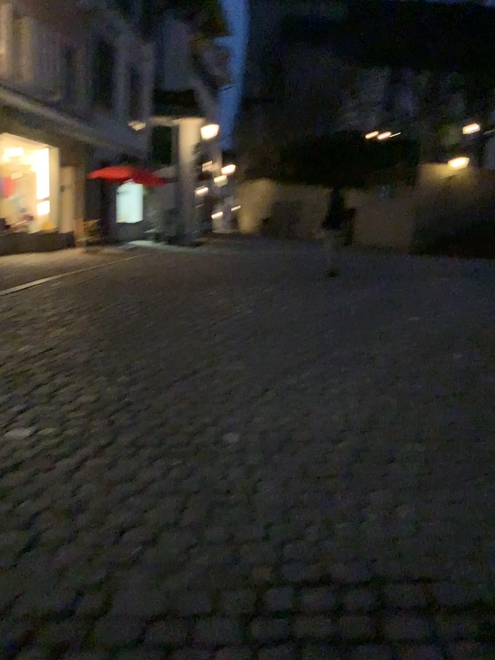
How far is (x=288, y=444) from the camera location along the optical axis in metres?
2.94

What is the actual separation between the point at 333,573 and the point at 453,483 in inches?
34.5

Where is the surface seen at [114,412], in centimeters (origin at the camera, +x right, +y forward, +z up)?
(-81, 341, -51)

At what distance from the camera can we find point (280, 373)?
412cm

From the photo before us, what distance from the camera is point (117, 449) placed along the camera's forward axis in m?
2.91

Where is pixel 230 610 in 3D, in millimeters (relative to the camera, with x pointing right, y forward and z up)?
(-54, 1781, -889)

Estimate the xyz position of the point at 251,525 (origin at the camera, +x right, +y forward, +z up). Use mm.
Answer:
(16, 2222, -777)

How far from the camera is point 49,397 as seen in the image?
3.71 meters

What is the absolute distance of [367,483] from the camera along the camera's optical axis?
2.53 m

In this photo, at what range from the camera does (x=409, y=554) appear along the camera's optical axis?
80.0 inches

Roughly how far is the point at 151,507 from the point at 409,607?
1096 millimetres

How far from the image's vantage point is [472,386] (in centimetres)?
381

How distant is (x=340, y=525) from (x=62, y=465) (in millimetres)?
1393

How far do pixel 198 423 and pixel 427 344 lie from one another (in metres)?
2.55

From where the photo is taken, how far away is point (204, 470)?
2675 millimetres

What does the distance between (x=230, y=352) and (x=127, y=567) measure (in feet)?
9.24

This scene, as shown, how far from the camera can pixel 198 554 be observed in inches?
80.8

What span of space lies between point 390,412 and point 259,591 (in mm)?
1747
